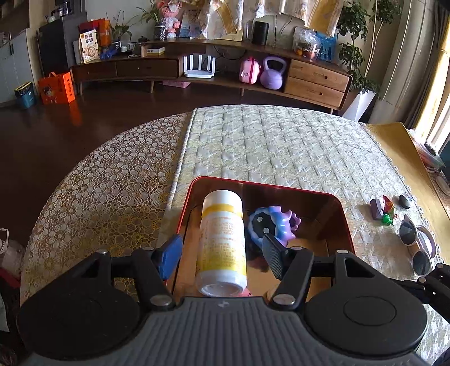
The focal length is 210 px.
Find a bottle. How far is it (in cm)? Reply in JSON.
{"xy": [221, 276], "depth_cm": 15.6}
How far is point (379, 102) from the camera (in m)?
1.353
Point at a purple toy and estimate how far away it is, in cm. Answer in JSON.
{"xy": [266, 220], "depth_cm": 21.3}
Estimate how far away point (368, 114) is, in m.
1.538
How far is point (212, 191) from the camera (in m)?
0.247
